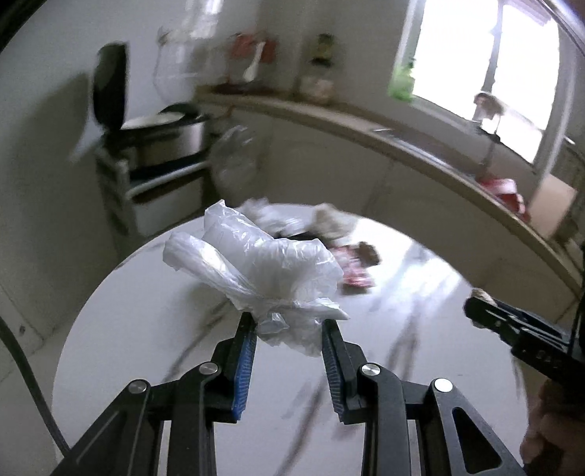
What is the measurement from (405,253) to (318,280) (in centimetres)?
30.4

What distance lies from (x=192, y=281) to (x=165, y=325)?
61mm

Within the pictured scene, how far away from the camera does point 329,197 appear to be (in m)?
0.835

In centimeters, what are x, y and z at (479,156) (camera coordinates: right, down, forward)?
(89.5, -40.7, 90.3)

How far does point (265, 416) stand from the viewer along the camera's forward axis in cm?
15.5

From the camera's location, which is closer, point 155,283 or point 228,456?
point 228,456

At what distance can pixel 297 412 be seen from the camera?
162mm

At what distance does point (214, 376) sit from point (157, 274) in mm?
214

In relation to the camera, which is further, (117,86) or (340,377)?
(117,86)

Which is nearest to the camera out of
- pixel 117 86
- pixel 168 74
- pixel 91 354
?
pixel 91 354

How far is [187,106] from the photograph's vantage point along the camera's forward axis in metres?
0.730

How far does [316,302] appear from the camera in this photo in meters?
0.112

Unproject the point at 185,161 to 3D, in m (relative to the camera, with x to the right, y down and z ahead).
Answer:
(-0.352, -0.259, 0.750)

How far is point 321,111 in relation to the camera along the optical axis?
0.876 meters

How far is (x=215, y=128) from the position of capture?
0.872 m

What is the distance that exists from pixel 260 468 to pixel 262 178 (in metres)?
0.927

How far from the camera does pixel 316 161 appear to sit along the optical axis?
803 mm

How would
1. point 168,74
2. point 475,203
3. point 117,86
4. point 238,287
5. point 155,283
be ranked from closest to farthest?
point 238,287, point 155,283, point 117,86, point 475,203, point 168,74

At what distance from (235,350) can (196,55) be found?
1159 mm

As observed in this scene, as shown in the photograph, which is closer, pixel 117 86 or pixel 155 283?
pixel 155 283

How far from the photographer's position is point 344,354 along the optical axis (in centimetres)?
8.4

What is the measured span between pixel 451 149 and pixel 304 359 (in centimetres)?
120.8

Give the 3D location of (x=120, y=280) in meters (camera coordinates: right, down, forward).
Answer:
(-0.188, 0.044, 0.225)
